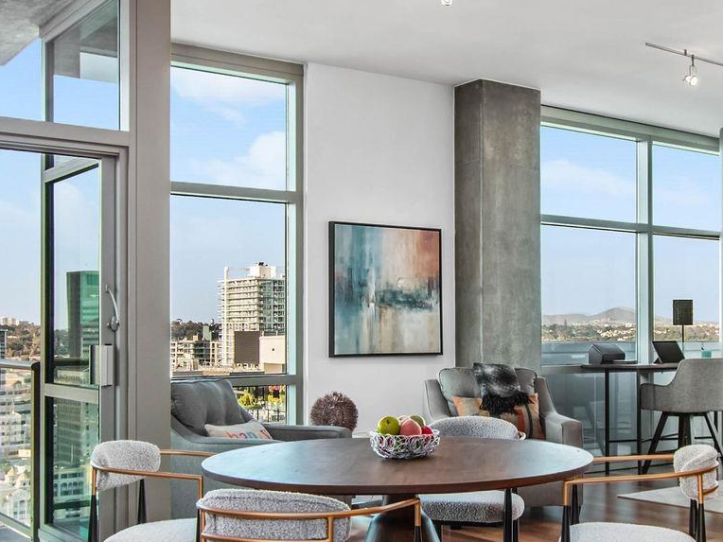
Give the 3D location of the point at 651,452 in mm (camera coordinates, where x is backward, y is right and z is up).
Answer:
(-8694, 2470, -1543)

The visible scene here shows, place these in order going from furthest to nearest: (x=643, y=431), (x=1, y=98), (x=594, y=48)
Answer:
(x=643, y=431), (x=594, y=48), (x=1, y=98)

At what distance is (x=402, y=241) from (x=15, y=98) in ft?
10.5

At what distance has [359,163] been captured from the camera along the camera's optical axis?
23.8 ft

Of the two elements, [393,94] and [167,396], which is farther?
[393,94]

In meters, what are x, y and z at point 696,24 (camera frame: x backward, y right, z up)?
(-6.02, 1.95, 1.44)

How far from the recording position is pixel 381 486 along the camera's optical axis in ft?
10.0

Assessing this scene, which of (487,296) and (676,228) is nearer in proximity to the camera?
(487,296)

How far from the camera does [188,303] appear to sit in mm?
6715

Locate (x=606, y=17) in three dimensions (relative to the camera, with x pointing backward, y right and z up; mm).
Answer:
(-5943, 1403, 1442)

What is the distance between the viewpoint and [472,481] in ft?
10.1

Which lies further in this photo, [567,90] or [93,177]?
[567,90]

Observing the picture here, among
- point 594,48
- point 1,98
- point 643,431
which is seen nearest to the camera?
point 1,98

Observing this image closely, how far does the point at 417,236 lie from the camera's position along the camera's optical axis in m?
7.47

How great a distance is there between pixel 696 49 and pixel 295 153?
106 inches

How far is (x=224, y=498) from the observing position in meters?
2.94

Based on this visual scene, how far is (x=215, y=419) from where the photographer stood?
5931 millimetres

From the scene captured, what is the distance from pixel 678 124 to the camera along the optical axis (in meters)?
8.90

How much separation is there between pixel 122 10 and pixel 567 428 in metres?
3.57

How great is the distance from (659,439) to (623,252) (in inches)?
63.9

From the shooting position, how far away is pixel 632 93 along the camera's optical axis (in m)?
7.80

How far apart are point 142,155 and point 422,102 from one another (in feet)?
9.83

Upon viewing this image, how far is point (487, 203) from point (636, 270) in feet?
6.88
